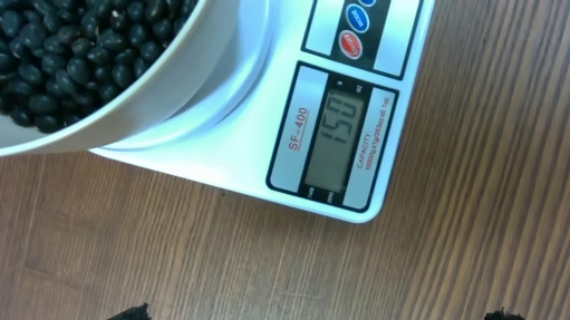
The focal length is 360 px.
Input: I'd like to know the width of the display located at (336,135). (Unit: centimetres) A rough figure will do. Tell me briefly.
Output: The display located at (336,135) is roughly 2 cm across.
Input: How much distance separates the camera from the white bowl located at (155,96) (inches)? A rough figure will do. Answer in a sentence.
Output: The distance from the camera to the white bowl located at (155,96) is 5 in.
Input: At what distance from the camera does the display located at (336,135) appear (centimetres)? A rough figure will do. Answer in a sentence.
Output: The display located at (336,135) is at a depth of 19 cm.
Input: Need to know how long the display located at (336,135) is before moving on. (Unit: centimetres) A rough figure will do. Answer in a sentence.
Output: The estimated length of the display located at (336,135) is 5 cm.
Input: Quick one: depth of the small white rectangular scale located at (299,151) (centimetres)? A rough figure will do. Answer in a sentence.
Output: In this image, the depth of the small white rectangular scale located at (299,151) is roughly 19 cm.
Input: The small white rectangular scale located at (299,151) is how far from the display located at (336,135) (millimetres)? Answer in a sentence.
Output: The display located at (336,135) and the small white rectangular scale located at (299,151) are 21 mm apart.
